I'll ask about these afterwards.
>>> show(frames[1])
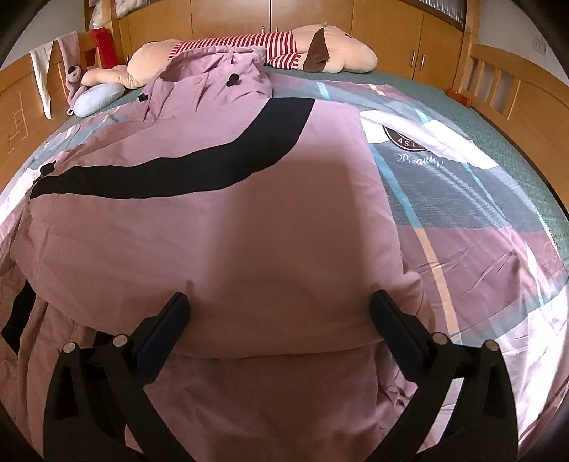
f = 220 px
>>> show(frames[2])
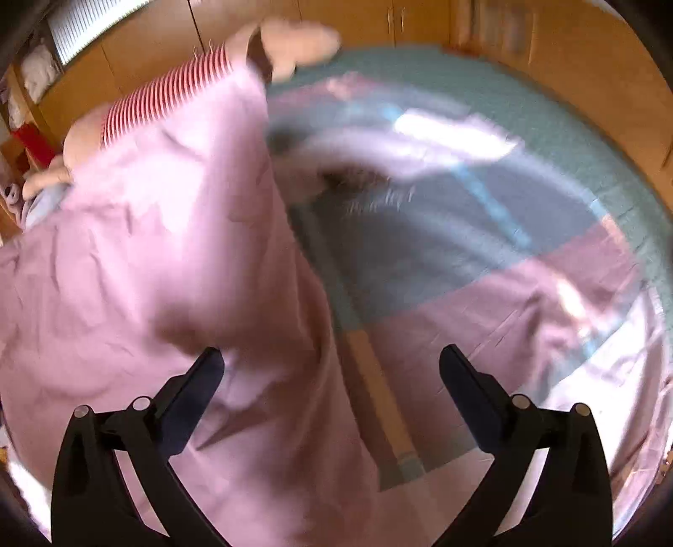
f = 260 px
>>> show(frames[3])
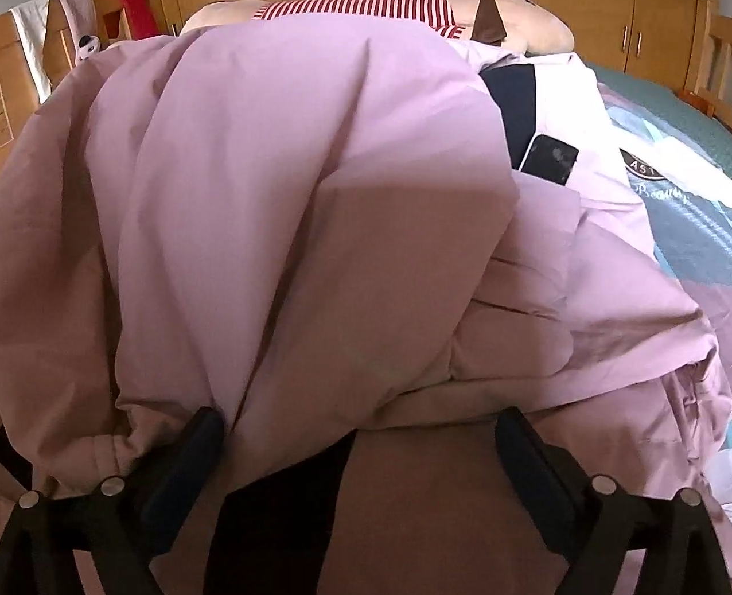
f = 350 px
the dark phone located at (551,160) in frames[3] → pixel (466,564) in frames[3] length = 17 cm
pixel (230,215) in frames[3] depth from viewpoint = 10 cm
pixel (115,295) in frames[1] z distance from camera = 10 cm
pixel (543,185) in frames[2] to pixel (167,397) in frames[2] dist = 43 cm
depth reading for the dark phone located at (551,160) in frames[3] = 15 cm
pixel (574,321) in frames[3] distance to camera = 13 cm
